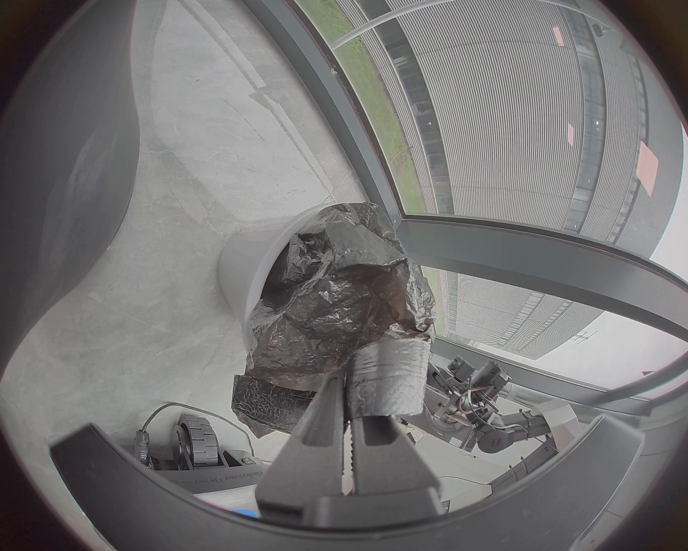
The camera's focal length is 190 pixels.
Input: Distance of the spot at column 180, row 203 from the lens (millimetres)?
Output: Close to 223 mm.
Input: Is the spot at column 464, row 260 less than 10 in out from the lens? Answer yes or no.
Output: no
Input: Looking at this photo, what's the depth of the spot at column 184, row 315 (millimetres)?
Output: About 263 mm.
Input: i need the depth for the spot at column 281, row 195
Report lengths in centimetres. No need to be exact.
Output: Close to 35 cm.
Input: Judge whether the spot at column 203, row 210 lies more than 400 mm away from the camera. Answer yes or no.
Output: no
